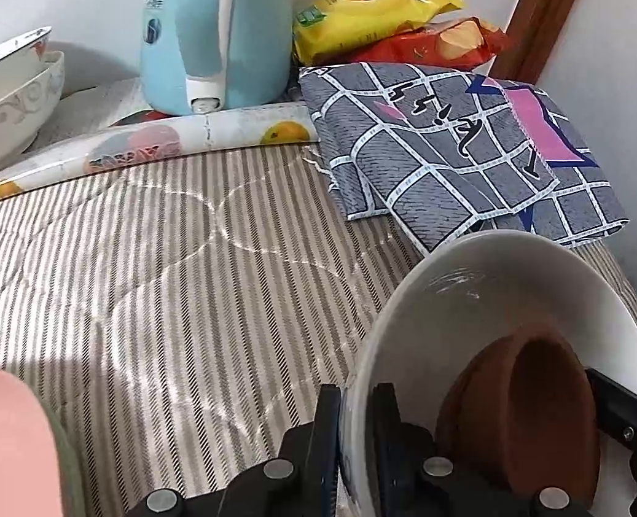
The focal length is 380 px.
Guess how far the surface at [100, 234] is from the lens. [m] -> 0.232 meters
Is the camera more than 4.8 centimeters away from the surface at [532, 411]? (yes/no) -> yes
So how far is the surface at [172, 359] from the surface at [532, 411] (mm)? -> 172 millimeters
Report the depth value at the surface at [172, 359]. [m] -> 0.186 meters
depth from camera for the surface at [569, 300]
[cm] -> 11.9 centimeters
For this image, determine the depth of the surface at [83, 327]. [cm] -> 19.0 centimeters
